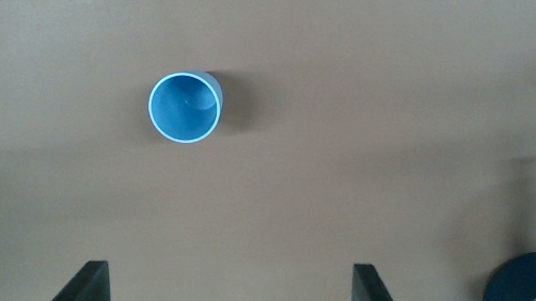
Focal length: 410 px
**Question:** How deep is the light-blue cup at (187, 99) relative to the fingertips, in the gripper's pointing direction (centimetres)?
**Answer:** 40.4

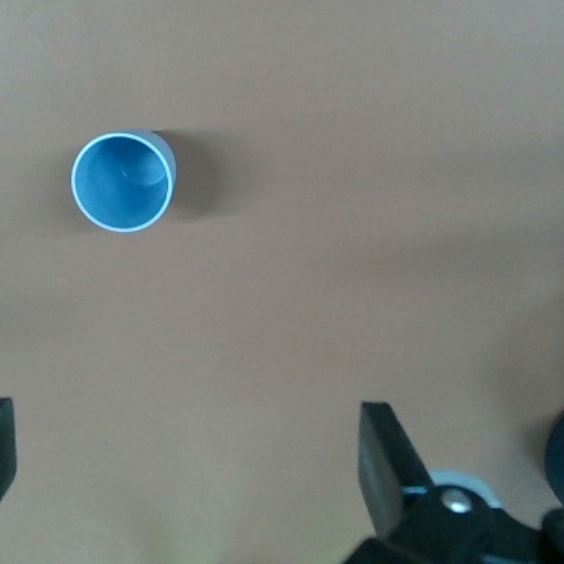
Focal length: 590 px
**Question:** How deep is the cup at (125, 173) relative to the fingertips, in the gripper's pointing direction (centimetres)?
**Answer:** 40.5

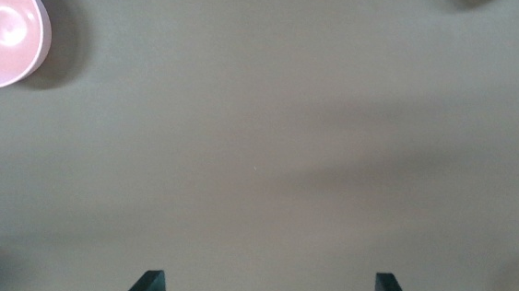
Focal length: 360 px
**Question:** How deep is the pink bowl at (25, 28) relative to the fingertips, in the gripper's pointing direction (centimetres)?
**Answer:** 26.1

